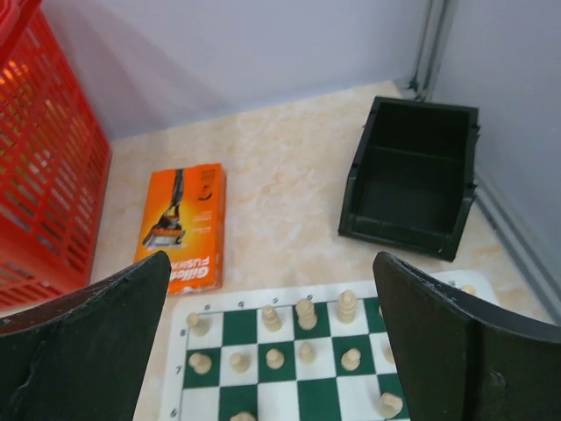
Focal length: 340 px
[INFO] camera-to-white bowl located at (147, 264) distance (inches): Not found.
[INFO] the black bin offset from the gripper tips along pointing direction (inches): 9.3
